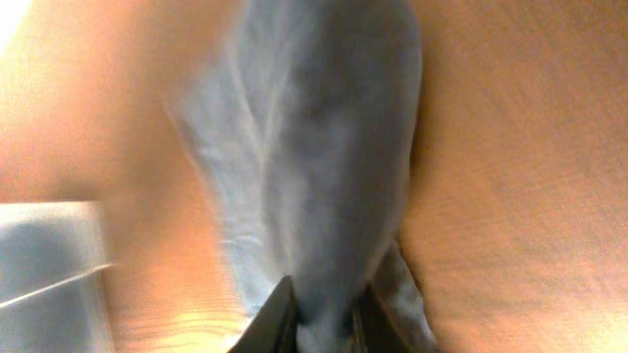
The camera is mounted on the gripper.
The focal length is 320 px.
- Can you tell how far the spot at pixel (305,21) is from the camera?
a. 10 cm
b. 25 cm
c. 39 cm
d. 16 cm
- d.
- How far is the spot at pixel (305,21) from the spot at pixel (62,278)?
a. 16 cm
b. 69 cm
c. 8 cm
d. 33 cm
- d.
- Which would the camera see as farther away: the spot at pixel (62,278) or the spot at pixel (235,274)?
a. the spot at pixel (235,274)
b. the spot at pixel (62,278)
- b.
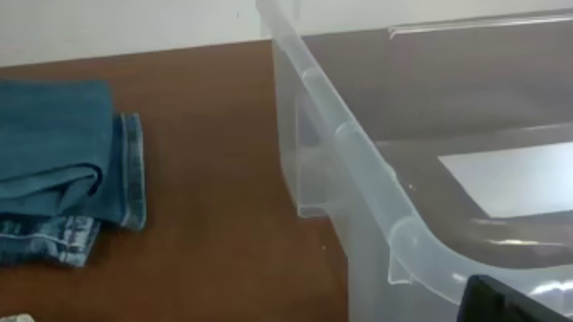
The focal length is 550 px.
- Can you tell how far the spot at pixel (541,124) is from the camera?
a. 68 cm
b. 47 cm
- b.
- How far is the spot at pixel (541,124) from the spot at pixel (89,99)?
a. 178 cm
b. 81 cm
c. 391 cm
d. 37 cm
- d.
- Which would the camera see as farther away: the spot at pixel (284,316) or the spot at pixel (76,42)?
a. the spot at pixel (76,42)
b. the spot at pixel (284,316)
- a.
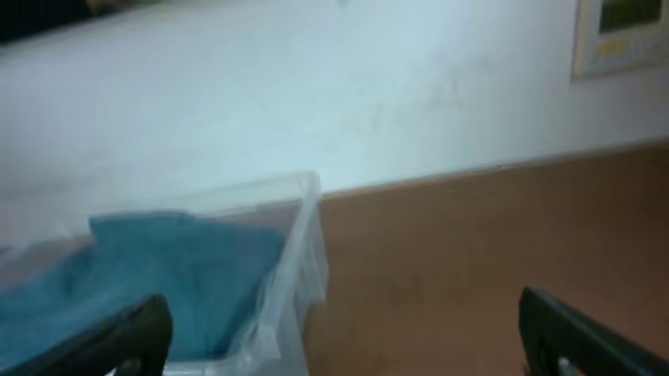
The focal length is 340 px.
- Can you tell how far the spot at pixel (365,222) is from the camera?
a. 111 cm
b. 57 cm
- b.
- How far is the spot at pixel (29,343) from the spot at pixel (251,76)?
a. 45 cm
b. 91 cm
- a.
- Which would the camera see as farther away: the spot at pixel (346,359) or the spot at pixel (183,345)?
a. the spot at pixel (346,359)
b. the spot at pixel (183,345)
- a.
